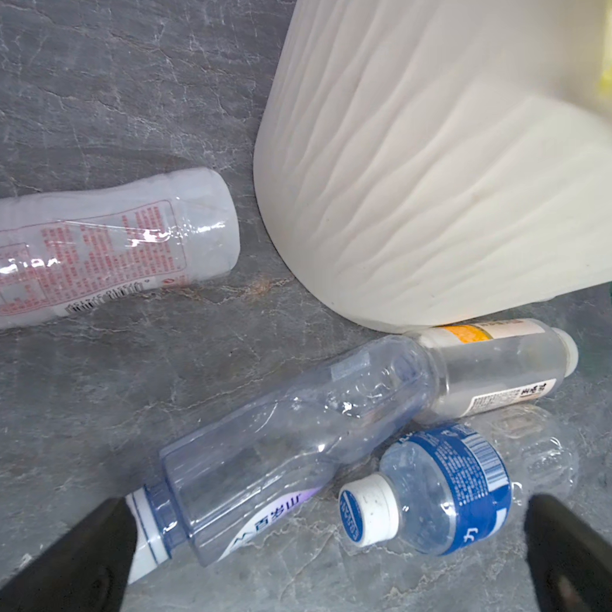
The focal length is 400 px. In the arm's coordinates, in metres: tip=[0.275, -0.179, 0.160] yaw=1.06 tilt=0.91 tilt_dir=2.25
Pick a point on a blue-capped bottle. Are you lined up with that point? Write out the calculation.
Blue-capped bottle: pixel (456, 481)
Going straight down, the gripper lands at: (223, 494)
Gap right in the picture ≈ 0.124 m
Gap up in the picture ≈ 0.002 m
Picture right, in the arm's axes = (cos(yaw), sin(yaw)) = (cos(1.06), sin(1.06)) = (0.489, 0.872)
Picture up, in the arm's axes = (-sin(yaw), cos(yaw)) = (-0.872, 0.489)
Move = gap right * picture right + gap up * picture up = 0.124 * (0.489, 0.872) + 0.002 * (-0.872, 0.489) = (0.059, 0.109) m
Target = tip + move = (0.275, -0.179) + (0.059, 0.109) = (0.334, -0.070) m
Length of the move = sqrt(0.059^2 + 0.109^2) = 0.124 m
Lined up (within 0.02 m)? 0.124 >= 0.02, so no
